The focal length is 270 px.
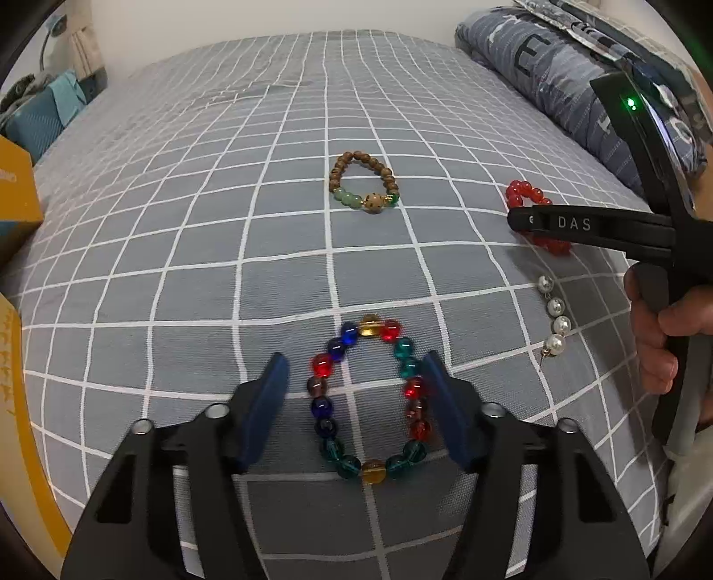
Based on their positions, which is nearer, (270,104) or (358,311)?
(358,311)

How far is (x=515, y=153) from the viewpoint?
0.889 feet

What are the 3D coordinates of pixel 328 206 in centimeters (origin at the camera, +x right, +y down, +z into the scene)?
(-1.7, -5.6, 17.1)

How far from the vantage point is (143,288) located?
0.414 feet

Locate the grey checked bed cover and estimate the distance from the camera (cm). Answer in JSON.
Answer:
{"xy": [223, 223], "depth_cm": 15.9}

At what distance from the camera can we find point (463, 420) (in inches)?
2.84

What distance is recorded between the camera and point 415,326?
127 millimetres

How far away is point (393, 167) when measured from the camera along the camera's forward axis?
206 mm

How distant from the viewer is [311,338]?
120 mm

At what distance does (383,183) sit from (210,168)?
0.499 ft

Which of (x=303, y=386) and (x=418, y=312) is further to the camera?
(x=418, y=312)

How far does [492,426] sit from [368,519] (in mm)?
62

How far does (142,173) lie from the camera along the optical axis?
0.663 feet

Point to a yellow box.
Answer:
[16,191]

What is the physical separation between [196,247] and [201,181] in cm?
8.2

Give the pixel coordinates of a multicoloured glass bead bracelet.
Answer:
(369, 403)

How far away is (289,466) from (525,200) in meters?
0.258

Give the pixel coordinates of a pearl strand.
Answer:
[563,325]

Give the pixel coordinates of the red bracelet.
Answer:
[523, 193]

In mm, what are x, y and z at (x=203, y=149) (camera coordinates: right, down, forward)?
(-157, -149, 225)

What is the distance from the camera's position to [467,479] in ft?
0.292

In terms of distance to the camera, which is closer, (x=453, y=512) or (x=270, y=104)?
(x=453, y=512)
